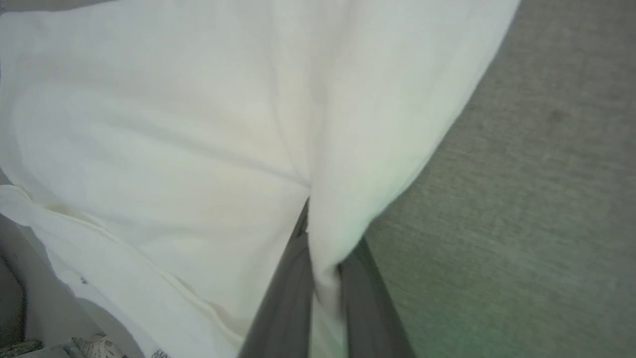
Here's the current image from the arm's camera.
What is the Euclidean distance between the surface at (x=124, y=83) and the surface at (x=58, y=30)?
Options: 78 mm | 44 mm | 138 mm | 25 mm
78 mm
is the surface at (x=46, y=103) closer than 300 mm to the camera
Options: Yes | No
Yes
Straight-line distance, the surface at (x=151, y=107) to the surface at (x=143, y=115)?
7 mm
Find the distance between the surface at (x=124, y=83) and the camera.
Options: 248 mm | 142 mm
142 mm
If I drew a straight line from the surface at (x=46, y=103) to the surface at (x=126, y=71), how long would it be?
Options: 351 mm | 75 mm | 163 mm
75 mm
How far away does the surface at (x=58, y=30) sit from the point where this was shot?
Options: 155 mm | 277 mm | 87 mm | 496 mm
155 mm
Please tell me the depth of the surface at (x=151, y=107) as seen from the camera.
Options: 137 mm | 81 mm
137 mm
